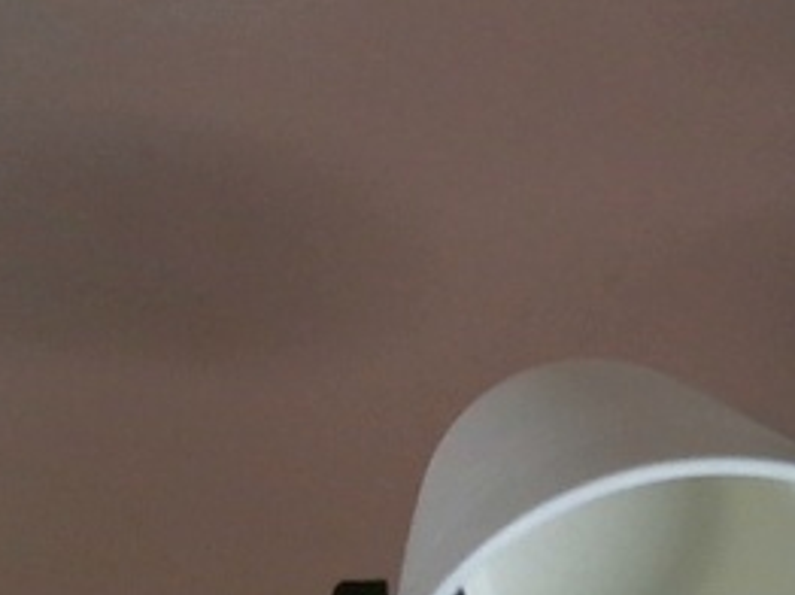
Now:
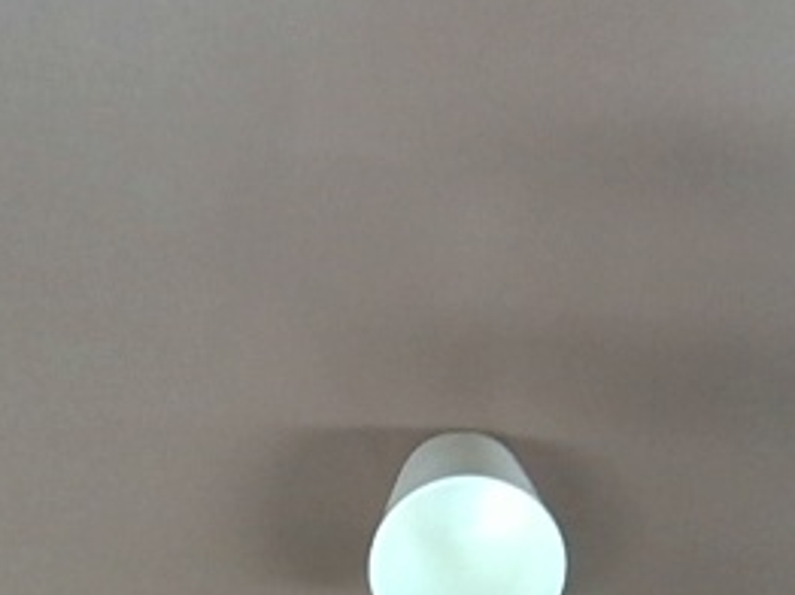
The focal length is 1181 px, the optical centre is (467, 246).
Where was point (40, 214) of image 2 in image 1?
out of view
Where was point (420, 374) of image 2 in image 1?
out of view
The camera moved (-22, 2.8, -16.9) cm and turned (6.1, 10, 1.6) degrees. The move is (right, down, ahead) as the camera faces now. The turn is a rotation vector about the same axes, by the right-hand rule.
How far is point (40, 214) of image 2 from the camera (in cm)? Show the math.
In image 1: out of view, so can't triangulate
Depth by eye ≈ 50.2 cm
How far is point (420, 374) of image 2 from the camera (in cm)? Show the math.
In image 1: out of view, so can't triangulate
Depth by eye ≈ 52.9 cm
